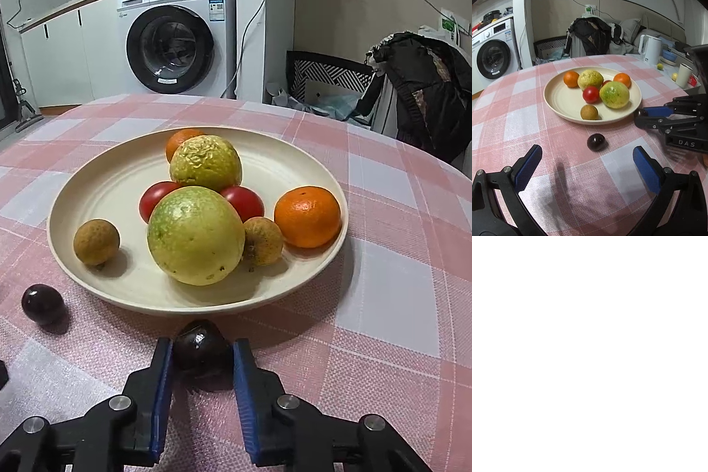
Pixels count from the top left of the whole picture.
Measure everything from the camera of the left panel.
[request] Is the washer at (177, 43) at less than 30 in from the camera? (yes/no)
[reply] no
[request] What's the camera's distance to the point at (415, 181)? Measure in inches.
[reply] From the lens, the point at (415, 181) is about 10.5 in away.
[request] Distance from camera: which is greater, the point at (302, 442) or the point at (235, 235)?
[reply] Seen from the camera, of the point at (302, 442) and the point at (235, 235) the further one is the point at (235, 235).
